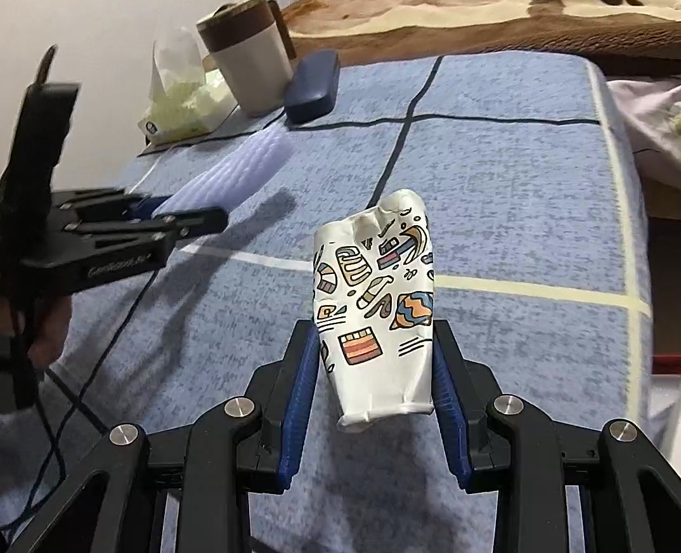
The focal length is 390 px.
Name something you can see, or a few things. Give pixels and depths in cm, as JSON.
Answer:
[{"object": "foam sleeve", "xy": [243, 177], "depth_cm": 23.4}, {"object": "crushed paper cup", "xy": [376, 311], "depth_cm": 12.6}]

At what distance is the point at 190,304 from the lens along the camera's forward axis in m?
0.255

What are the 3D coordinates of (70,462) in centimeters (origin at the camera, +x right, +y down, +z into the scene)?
(-18.7, 13.4, 20.0)

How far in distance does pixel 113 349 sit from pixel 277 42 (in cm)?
35.3

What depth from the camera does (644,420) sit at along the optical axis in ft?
0.384

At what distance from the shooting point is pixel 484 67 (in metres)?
0.324

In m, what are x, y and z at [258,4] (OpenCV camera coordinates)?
(-0.094, -0.287, 0.338)

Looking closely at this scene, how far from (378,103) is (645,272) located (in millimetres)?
268

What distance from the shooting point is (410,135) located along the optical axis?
0.945 ft

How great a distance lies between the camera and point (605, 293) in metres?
0.156

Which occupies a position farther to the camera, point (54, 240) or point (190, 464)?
point (54, 240)

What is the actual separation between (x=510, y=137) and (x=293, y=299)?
0.606 ft

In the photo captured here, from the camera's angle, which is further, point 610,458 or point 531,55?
point 531,55

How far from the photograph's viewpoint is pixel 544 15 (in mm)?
476

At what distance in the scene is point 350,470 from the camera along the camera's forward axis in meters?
0.155

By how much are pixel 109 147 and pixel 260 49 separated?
114.7 cm

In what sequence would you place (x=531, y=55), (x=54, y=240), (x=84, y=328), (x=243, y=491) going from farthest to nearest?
(x=531, y=55) → (x=84, y=328) → (x=54, y=240) → (x=243, y=491)

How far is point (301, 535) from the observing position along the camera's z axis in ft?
0.462
